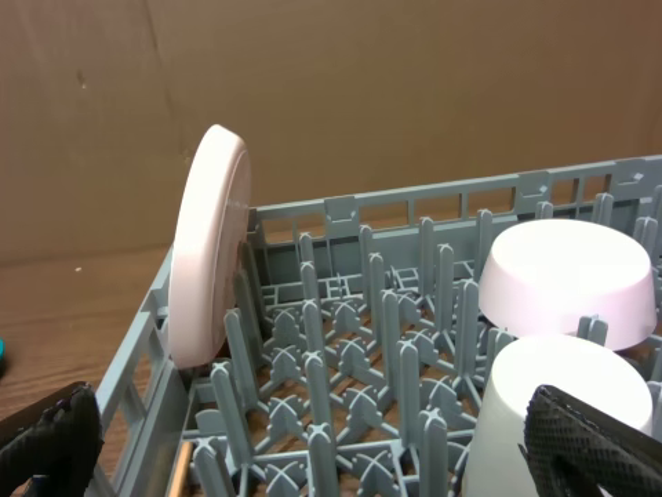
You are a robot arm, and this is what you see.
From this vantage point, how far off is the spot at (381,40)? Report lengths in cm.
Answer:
53.2 centimeters.
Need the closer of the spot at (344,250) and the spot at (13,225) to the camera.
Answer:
The spot at (344,250) is the nearer one.
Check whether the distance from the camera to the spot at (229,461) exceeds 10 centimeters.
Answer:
yep
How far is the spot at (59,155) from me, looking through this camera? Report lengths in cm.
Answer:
56.3 centimeters, roughly.
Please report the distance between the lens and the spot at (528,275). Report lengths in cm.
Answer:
Depth: 30.3 centimeters.
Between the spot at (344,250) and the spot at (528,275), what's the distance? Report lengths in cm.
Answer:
approx 19.0 centimeters
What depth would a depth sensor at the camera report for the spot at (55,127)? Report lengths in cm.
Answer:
Close to 54.8 centimeters.
